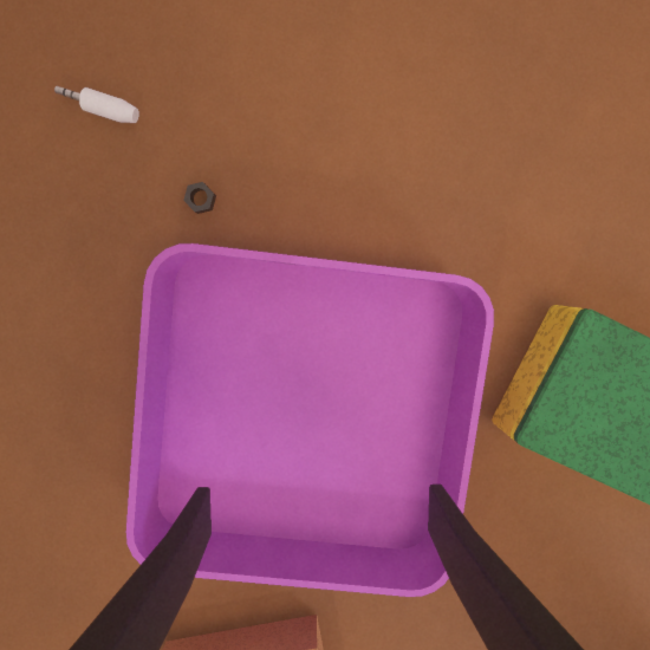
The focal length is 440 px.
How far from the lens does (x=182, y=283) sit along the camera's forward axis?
221 mm

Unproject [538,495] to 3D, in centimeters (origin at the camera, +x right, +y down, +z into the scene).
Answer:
(11.6, 9.3, 24.2)

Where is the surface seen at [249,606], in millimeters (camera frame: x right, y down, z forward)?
(-41, 155, 244)

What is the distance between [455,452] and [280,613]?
135 millimetres

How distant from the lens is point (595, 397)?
20.3 centimetres

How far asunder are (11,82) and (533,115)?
0.252 meters

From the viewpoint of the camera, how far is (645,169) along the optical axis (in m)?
0.224

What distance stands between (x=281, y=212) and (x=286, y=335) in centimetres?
6.1

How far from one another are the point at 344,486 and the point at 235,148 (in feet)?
0.593

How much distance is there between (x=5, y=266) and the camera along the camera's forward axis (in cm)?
22.1

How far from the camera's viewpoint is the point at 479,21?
214mm

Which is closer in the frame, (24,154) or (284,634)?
(24,154)

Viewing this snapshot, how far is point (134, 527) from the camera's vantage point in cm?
20.2

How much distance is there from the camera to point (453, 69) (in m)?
0.216

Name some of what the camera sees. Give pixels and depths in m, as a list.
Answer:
- tray [305, 414]: 0.230 m
- sponge [587, 400]: 0.203 m
- nut [192, 193]: 0.214 m
- plug [102, 104]: 0.204 m

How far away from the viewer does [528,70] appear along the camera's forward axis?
0.712 feet
